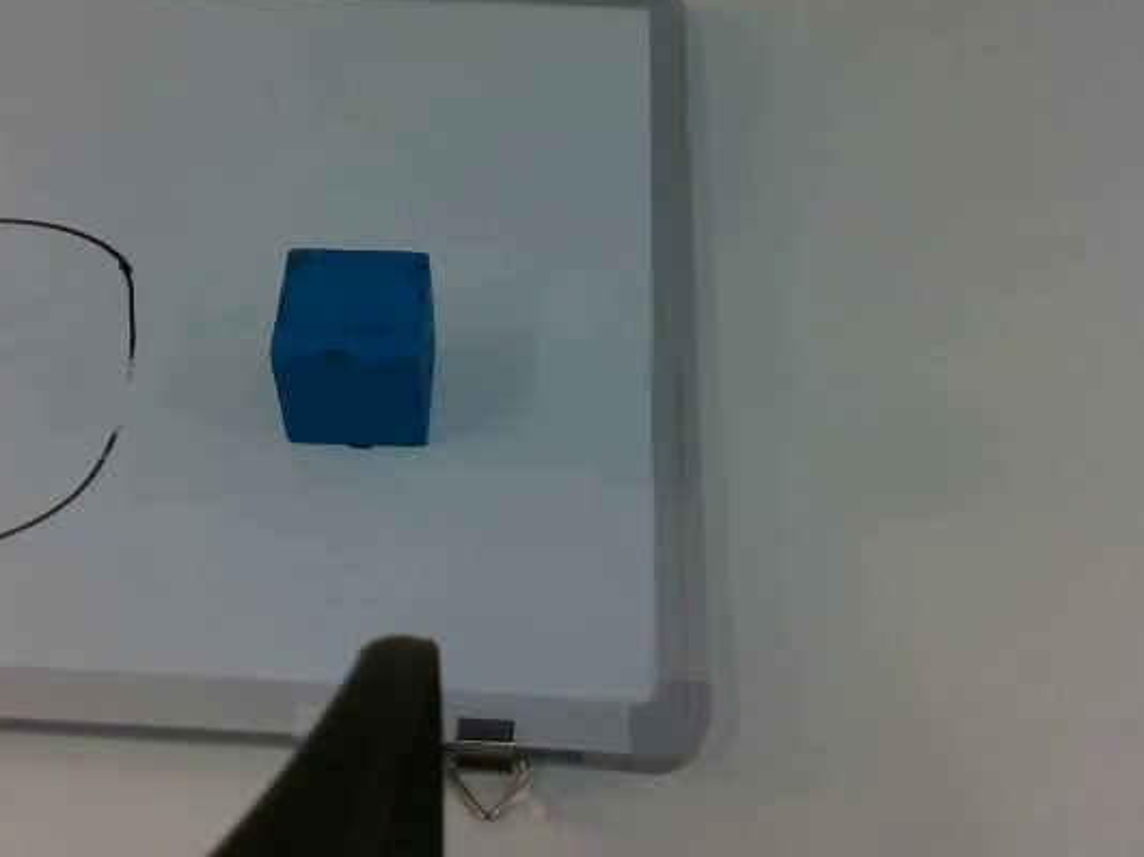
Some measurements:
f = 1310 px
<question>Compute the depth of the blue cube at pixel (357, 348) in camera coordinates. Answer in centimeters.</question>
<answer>The blue cube at pixel (357, 348) sits about 42.2 cm away.</answer>
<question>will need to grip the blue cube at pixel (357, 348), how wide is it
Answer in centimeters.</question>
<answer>Just about 5.4 cm.</answer>
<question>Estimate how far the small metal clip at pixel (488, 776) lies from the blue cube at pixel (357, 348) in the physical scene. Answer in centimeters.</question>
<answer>I get 13.8 cm.</answer>
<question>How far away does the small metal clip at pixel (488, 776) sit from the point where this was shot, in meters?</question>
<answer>The camera is 0.391 m from the small metal clip at pixel (488, 776).</answer>
